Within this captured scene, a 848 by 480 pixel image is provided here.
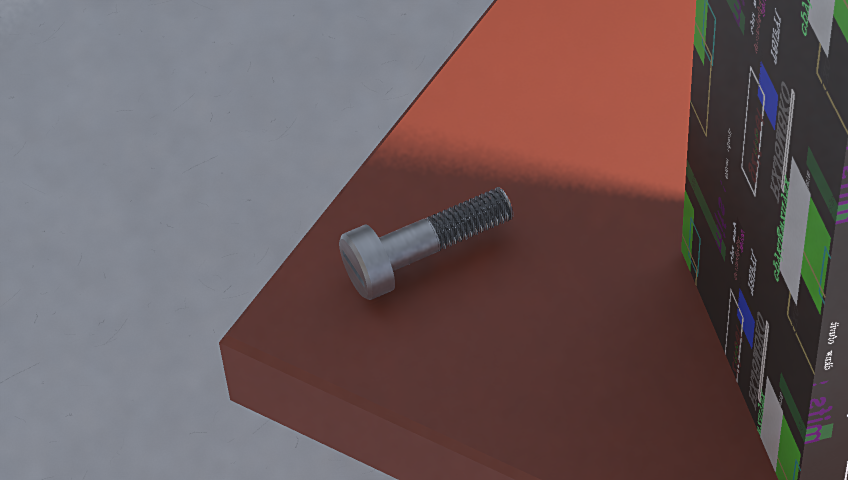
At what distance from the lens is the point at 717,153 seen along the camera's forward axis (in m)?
0.54

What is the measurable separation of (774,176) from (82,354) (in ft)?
3.11

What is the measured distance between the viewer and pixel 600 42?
0.65 metres

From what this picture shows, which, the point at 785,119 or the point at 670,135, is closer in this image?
the point at 785,119

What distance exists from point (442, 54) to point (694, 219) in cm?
97.9

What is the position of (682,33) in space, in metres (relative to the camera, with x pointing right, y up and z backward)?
(0.076, 0.061, -0.651)

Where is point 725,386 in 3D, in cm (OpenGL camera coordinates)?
(7.7, -3.8, -56.8)

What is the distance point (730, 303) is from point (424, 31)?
1.02 m

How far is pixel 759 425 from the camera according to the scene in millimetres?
555

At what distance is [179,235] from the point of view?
1.45 m

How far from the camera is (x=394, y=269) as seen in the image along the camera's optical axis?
0.59 metres

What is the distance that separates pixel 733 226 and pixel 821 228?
71 millimetres

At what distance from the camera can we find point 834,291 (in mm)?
475

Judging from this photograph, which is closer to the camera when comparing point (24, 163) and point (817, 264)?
point (817, 264)

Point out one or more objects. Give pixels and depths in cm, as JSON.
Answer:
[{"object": "bolt", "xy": [417, 240], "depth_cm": 58.7}]

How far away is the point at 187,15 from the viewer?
1.58m

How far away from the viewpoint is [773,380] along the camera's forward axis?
53.2 cm

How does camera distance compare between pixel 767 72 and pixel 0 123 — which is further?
pixel 0 123
